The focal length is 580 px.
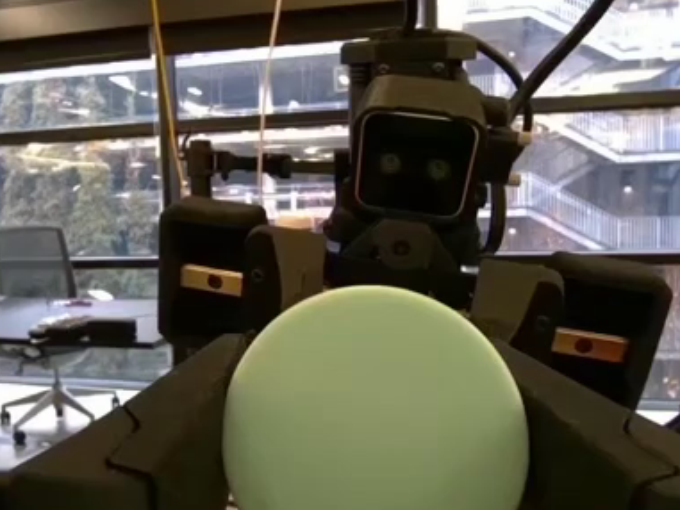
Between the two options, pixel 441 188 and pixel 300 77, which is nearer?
pixel 441 188

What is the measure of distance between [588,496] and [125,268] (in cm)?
398.7

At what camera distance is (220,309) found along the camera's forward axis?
237 mm

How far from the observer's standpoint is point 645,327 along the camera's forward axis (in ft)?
0.696

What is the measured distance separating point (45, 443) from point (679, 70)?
3939mm

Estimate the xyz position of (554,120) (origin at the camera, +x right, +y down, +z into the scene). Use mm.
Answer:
(1184, -750, 3307)

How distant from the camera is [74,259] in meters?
3.812

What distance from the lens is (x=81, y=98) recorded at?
3.679 metres

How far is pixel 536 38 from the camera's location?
325.9cm

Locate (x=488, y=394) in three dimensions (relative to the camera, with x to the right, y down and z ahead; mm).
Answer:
(21, 21, 86)

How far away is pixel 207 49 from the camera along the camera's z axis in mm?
3395

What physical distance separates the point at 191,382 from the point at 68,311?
2546 millimetres

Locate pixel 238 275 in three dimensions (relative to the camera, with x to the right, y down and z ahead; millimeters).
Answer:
(-41, 8, 230)

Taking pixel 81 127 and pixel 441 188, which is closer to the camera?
pixel 441 188

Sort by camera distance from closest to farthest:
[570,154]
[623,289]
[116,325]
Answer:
[623,289]
[116,325]
[570,154]

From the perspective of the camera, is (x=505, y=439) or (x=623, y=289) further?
(x=623, y=289)

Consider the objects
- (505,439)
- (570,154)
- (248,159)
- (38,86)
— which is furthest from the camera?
(38,86)

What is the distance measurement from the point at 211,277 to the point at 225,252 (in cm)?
1.2

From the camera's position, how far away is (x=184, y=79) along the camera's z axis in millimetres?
3516

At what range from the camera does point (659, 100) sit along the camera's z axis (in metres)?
3.205

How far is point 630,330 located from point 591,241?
3420 millimetres

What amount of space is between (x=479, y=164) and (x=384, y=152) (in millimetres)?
36

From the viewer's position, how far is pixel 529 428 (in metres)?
0.084
